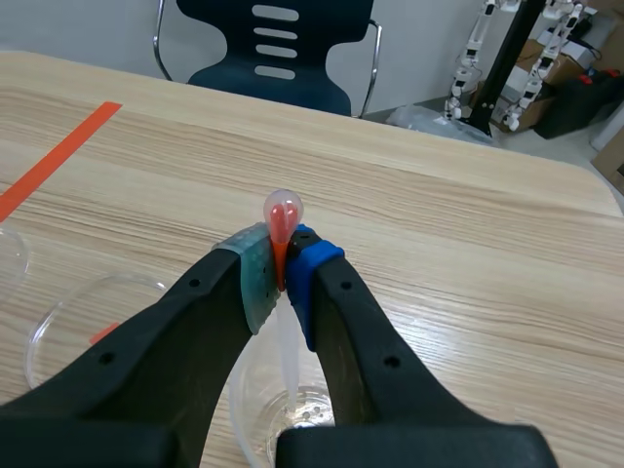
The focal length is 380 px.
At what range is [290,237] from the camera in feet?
0.382

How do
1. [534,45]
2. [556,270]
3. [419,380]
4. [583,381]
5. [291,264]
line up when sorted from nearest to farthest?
[419,380], [291,264], [583,381], [556,270], [534,45]

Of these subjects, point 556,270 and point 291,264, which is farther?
point 556,270

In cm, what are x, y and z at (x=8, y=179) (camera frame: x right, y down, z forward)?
(-26.3, -4.4, 31.9)

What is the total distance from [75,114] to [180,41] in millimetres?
772

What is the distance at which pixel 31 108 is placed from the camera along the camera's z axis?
0.381 metres

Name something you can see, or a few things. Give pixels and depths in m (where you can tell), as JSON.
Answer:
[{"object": "dropper", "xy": [284, 209], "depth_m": 0.115}, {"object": "beaker", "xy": [307, 418]}]

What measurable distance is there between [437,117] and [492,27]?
35.7cm

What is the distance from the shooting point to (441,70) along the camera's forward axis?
61.04 inches

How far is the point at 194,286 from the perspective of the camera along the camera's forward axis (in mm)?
88

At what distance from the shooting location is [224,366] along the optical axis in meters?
0.095

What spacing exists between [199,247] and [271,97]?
74.9 cm

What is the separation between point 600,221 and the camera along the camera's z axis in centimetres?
36.1

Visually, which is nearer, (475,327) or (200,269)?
(200,269)

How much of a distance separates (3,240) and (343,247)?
0.257 meters

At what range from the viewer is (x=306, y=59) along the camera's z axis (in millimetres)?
981

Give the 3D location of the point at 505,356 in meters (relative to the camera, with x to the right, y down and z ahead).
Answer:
(0.131, 0.087, 0.265)

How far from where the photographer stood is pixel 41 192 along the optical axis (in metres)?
0.314
